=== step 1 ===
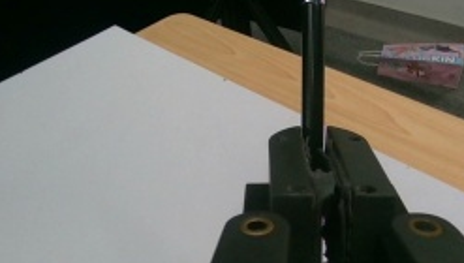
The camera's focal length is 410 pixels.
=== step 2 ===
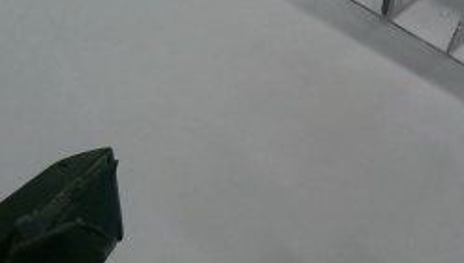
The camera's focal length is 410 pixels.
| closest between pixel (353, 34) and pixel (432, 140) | Pixel (432, 140) |
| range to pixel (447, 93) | 8.3 inches |
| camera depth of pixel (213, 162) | 8.1 inches |
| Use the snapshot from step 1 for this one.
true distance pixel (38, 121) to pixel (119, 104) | 3.0 inches |
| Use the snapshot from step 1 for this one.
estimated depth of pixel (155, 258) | 10.8 inches |
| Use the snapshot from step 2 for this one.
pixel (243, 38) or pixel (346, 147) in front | Pixel (346, 147) |
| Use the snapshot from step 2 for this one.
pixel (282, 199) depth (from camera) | 7.4 inches |
